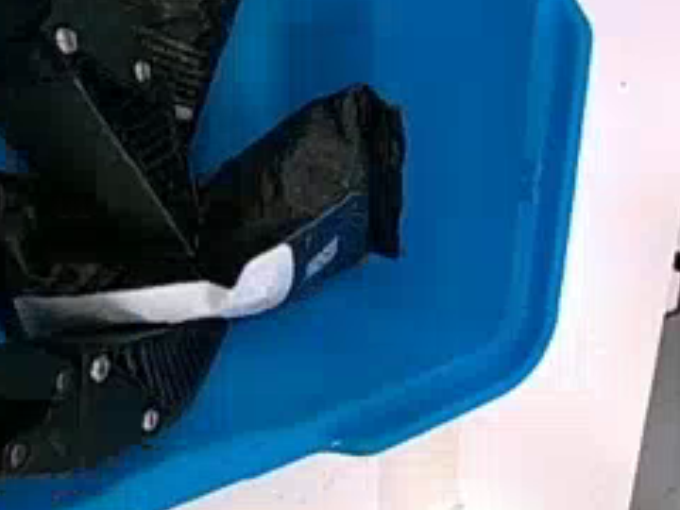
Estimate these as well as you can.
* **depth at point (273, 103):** 22 centimetres
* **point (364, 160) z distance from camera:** 19 centimetres
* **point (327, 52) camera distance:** 22 centimetres
